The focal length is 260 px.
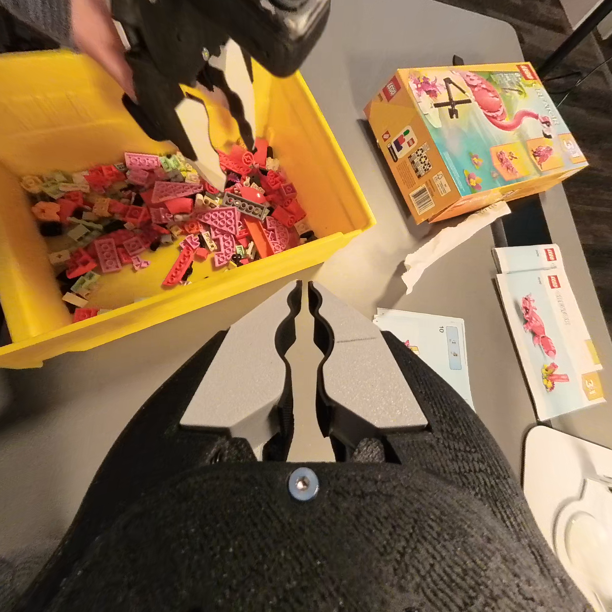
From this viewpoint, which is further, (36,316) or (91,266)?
(91,266)

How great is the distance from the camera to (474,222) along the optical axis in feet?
1.23

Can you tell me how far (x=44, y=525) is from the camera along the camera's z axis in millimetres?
207

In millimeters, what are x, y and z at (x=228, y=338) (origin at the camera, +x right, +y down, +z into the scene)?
(-28, 12, 93)

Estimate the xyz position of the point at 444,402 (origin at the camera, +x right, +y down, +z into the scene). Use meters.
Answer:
(0.038, 0.026, 0.070)

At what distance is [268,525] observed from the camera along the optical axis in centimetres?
4.5

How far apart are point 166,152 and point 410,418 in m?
0.36

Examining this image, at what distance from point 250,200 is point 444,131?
0.26 meters

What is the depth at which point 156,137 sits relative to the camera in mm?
212

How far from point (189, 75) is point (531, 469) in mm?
510

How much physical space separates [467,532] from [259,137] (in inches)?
15.62

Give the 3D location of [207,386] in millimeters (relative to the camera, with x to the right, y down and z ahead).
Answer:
(-29, 24, 75)

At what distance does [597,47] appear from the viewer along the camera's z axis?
6.827ft

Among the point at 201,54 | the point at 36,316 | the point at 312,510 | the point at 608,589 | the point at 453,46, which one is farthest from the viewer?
the point at 453,46

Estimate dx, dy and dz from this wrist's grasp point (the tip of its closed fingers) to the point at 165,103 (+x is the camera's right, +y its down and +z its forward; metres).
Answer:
(-0.091, -0.118, 0.013)

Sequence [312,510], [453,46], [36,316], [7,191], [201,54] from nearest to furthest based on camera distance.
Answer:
[312,510] → [201,54] → [36,316] → [7,191] → [453,46]

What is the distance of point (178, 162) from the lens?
0.29 metres

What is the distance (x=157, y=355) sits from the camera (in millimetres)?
254

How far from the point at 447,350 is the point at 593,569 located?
0.28m

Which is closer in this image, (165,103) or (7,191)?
(165,103)

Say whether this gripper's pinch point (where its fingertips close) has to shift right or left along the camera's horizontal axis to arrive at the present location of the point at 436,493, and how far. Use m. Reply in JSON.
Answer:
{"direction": "right", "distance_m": 0.025}

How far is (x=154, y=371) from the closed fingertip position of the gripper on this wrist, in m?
0.19

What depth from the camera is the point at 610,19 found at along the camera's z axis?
6.830 ft

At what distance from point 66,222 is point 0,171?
0.184ft

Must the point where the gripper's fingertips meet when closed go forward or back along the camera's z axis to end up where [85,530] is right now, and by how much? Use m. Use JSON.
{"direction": "back", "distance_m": 0.106}

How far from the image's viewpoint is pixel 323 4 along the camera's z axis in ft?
0.38

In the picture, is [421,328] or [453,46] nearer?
[421,328]
